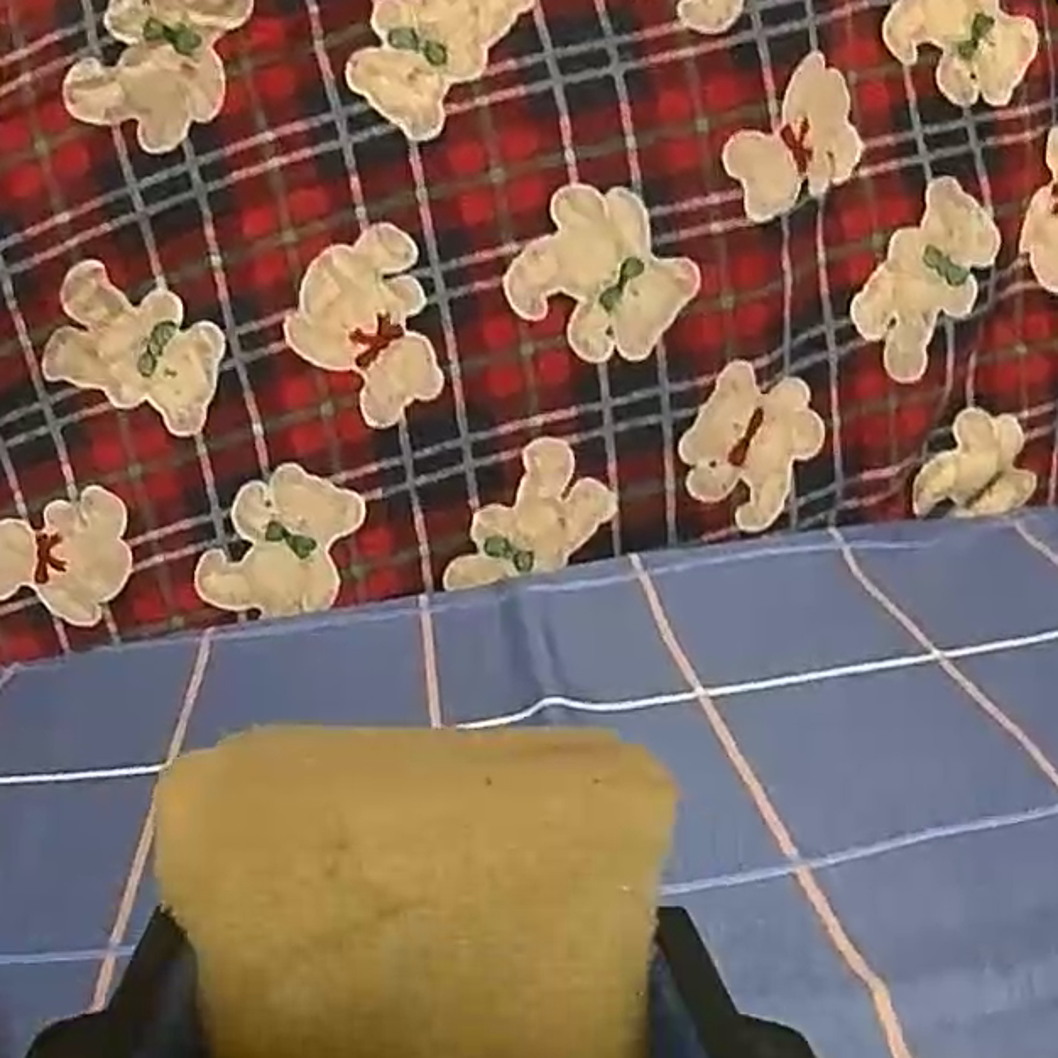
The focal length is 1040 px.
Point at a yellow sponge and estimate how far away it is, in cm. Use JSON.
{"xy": [416, 915], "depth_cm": 10.7}
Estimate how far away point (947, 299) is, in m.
0.383
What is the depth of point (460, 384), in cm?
40.2
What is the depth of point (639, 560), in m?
0.423
